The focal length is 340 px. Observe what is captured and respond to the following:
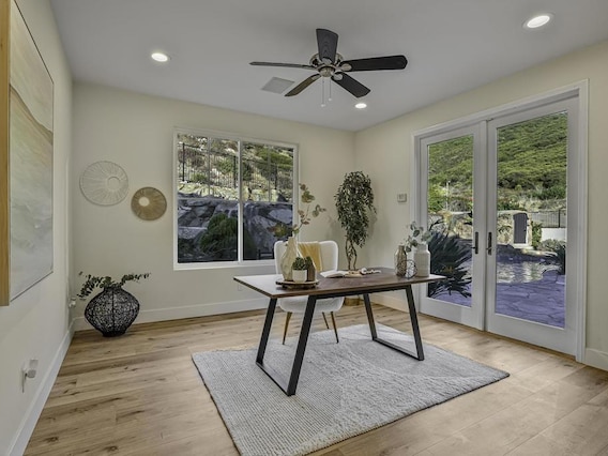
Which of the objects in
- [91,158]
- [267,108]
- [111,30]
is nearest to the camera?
[111,30]

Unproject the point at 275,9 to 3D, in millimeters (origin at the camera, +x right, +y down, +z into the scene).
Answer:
(-192, -1477, 2322)

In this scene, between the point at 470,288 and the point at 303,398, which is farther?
the point at 470,288

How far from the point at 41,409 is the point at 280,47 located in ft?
9.75

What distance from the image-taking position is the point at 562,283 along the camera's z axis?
307 cm

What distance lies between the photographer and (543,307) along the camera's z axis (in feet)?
10.5

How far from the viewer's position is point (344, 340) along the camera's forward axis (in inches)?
128

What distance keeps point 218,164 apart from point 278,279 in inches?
93.8

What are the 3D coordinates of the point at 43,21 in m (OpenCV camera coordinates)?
(-1.59, -1.26, 2.07)

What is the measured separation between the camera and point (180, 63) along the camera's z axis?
10.1 ft

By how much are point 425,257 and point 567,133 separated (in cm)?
169

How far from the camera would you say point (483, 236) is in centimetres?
366

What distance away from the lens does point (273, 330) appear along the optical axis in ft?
11.9

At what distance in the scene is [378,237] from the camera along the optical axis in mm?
4931

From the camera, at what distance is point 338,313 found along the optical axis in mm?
4363

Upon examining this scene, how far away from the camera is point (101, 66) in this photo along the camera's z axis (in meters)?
3.18

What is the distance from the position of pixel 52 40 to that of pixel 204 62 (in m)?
1.12

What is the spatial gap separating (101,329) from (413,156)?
3984mm

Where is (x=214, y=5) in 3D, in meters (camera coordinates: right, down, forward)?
(-0.60, -1.49, 2.30)

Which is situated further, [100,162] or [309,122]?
[309,122]

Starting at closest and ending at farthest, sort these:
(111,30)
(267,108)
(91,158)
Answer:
1. (111,30)
2. (91,158)
3. (267,108)

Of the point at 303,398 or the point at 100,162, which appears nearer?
the point at 303,398

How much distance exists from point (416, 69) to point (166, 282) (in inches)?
136
